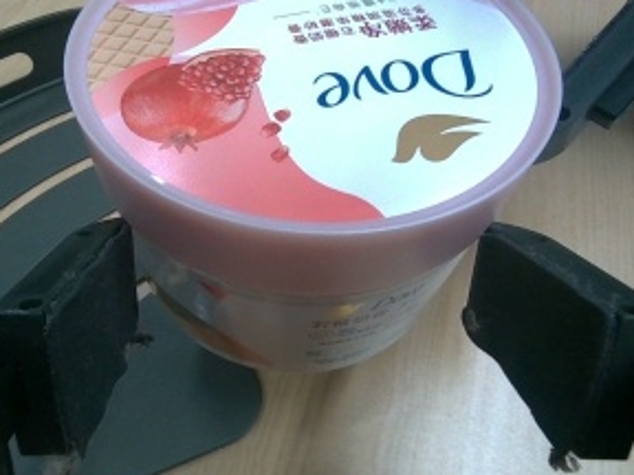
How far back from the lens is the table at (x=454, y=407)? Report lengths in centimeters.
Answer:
Around 17.0 centimeters
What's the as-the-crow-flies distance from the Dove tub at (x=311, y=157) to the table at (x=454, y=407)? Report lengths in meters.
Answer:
Around 0.130 meters
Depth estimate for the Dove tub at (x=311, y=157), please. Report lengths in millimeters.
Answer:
Around 72 millimeters
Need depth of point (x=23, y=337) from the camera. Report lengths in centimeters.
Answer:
Around 6.0 centimeters
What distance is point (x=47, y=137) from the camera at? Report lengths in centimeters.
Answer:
Around 23.2 centimeters
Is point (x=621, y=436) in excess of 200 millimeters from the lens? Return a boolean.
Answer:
False
